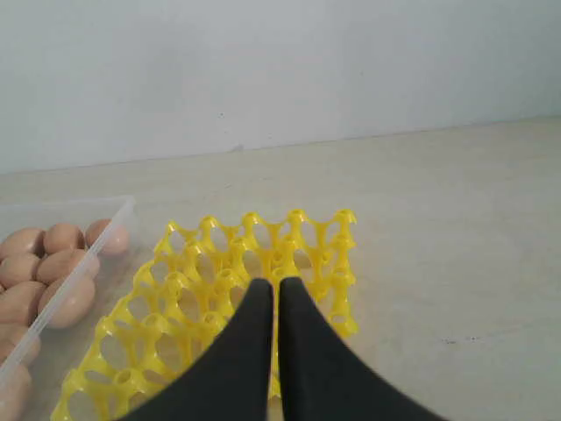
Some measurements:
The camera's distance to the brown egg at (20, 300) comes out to 39.8 cm.
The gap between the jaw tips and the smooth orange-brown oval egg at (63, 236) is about 45.0 cm.
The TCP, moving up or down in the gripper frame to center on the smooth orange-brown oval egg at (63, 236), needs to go 14.9 cm down.
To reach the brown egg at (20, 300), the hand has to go left.
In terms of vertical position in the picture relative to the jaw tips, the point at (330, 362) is further down.
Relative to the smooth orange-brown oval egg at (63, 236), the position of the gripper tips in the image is lower.
